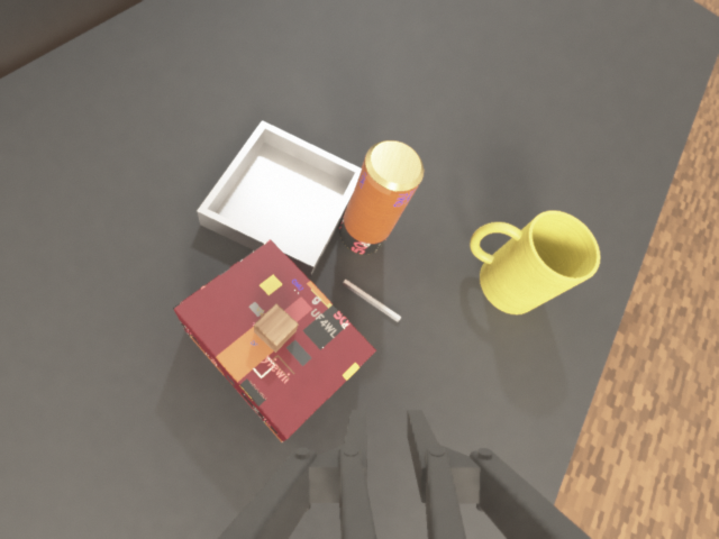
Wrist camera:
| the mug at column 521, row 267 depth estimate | 42.6 cm |
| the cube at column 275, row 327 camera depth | 33.3 cm |
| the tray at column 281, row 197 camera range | 48.4 cm |
